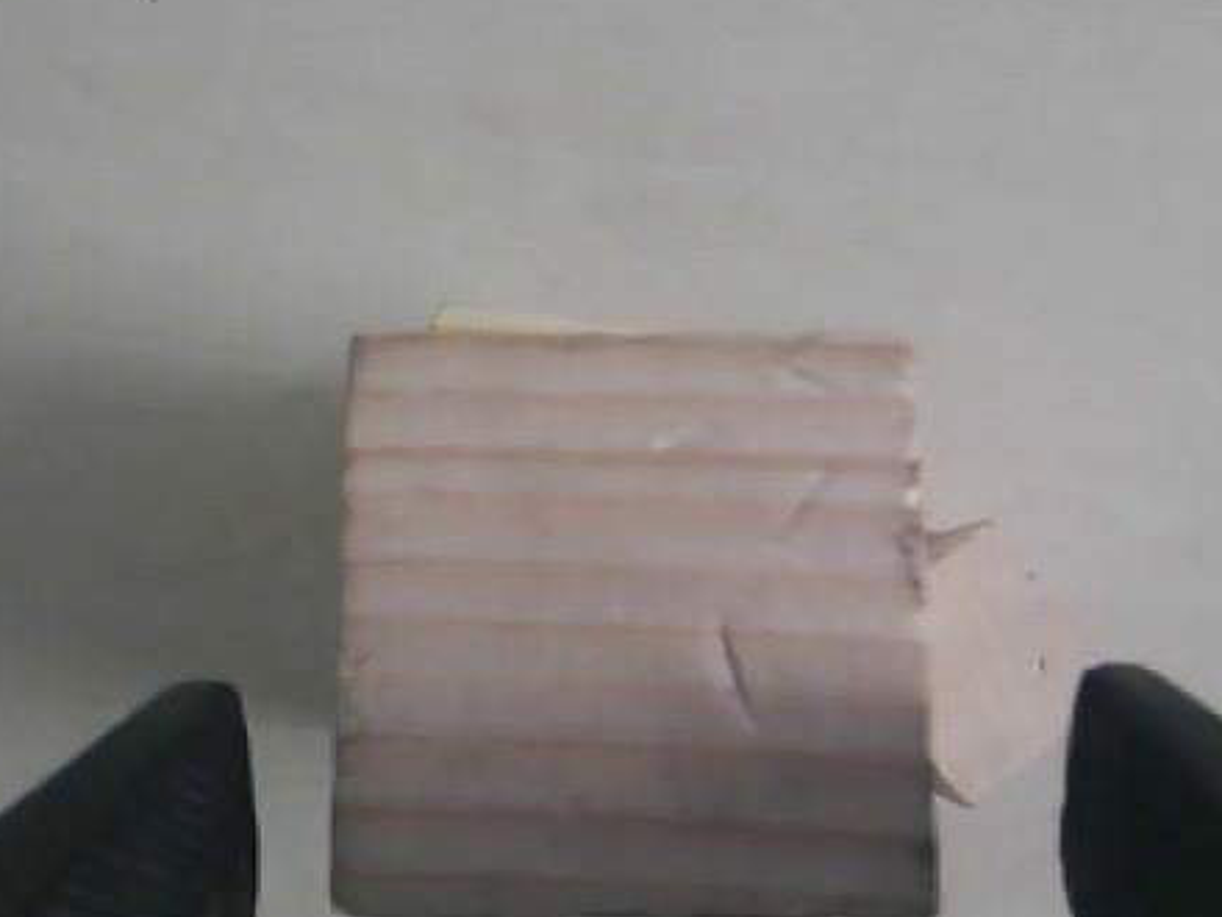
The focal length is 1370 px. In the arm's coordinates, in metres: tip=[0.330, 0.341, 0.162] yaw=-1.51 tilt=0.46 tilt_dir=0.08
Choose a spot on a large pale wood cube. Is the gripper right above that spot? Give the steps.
Large pale wood cube: at (631, 676)
Spot straight below the gripper: (660, 779)
Error right in the image ≈ -0.003 m
Error up in the image ≈ 0.010 m
Image right, in the arm's axes = (cos(yaw), sin(yaw)) = (cos(-1.51), sin(-1.51)) = (0.061, -0.998)
Image up, in the arm's axes = (-sin(yaw), cos(yaw)) = (0.998, 0.061)
Move = error right × image right + error up × image up = -0.003 × (0.061, -0.998) + 0.010 × (0.998, 0.061) = (0.010, 0.004) m
Goal = tip + move = (0.330, 0.341) + (0.010, 0.004) = (0.340, 0.345) m
Distance to move = √(0.010² + 0.004²) = 0.011 m
Lined up (within 0.02 m)? 0.011 < 0.02, so yes
